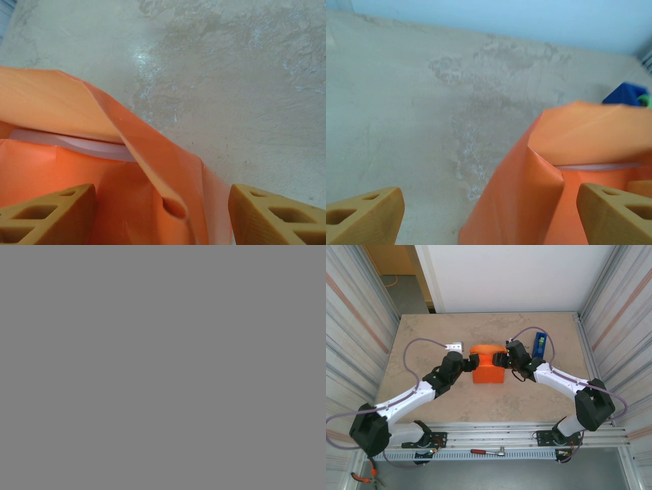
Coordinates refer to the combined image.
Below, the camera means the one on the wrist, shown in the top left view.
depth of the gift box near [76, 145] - 4.5 in
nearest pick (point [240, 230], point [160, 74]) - Point [240, 230]
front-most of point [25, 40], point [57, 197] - Point [57, 197]
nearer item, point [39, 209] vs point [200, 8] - Point [39, 209]
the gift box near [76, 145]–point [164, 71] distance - 7.7 in
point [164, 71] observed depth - 11.1 in
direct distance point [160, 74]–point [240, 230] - 9.2 in
